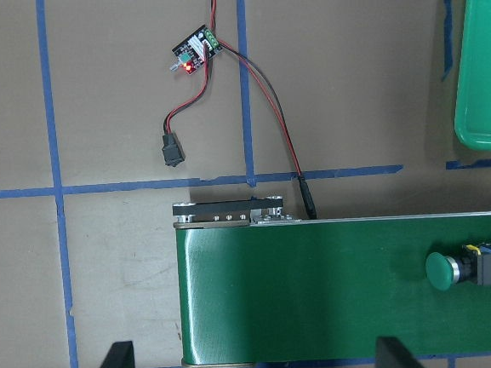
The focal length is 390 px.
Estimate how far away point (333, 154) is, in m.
0.48
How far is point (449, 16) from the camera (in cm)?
46.1
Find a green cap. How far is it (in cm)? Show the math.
Position in the image: (438, 267)
Edges: (439, 253), (439, 289)
Apparent size = 289 - 253 = 36 px
True size: about 3.8 cm
Distance from the camera = focal length * true size / apparent size = 390 * 3.8 / 36 = 41.2 cm
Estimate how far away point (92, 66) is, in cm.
47.4
